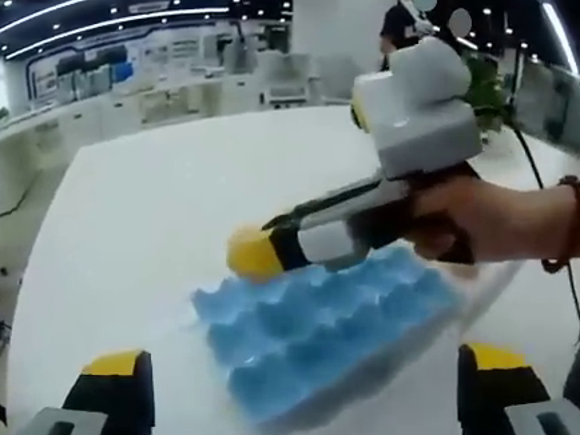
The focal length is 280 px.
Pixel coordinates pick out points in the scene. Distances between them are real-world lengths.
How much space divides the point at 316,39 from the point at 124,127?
105.55 inches

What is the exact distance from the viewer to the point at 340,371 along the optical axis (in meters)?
0.20

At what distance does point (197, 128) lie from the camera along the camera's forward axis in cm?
89.2

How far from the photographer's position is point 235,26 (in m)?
5.19

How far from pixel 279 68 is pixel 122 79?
186.2cm

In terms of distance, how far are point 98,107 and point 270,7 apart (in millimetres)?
4667

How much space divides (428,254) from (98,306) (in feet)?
1.15

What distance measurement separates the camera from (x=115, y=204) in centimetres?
46.8

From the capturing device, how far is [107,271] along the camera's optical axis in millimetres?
321

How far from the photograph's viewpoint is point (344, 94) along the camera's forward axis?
86.31 inches

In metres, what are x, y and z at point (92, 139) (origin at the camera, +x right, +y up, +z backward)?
(-1.807, 0.711, -2.068)

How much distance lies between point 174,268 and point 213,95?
2698 mm

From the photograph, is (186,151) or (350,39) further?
(350,39)

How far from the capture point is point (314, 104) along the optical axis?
2.87 meters

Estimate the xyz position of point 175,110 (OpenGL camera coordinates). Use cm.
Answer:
(-114.5, 106.7, -252.7)

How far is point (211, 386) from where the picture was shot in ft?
0.69

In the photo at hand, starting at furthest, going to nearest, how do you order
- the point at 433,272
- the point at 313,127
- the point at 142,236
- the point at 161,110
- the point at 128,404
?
the point at 161,110
the point at 313,127
the point at 142,236
the point at 433,272
the point at 128,404

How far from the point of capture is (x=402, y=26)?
1217 mm

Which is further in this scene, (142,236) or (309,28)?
(309,28)

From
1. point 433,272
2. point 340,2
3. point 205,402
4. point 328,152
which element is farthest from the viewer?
point 340,2

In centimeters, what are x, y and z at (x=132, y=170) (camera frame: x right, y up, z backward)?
(-38.0, 11.4, -60.5)

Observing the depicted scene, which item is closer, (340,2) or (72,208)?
(72,208)

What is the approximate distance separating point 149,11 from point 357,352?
6.88 meters
